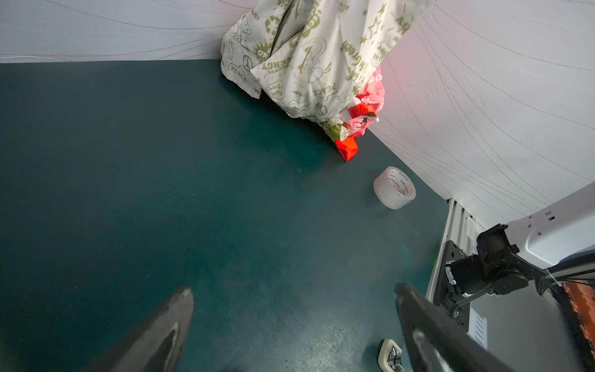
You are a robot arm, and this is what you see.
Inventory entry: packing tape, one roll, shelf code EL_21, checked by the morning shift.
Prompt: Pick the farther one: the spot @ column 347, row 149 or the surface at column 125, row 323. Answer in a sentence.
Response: The spot @ column 347, row 149 is farther.

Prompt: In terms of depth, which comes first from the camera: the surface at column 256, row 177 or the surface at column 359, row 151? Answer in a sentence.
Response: The closer one is the surface at column 256, row 177.

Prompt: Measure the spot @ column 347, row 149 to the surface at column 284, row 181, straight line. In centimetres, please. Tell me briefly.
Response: Around 21.1 cm, point to point.

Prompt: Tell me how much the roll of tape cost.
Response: The photo can't show what the roll of tape cost.

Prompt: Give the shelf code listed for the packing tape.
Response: EL_21

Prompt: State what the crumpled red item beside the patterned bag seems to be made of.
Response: Thin plastic

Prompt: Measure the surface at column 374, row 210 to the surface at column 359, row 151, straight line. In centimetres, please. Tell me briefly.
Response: Looks like 18.4 cm.

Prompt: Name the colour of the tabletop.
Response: Dark green

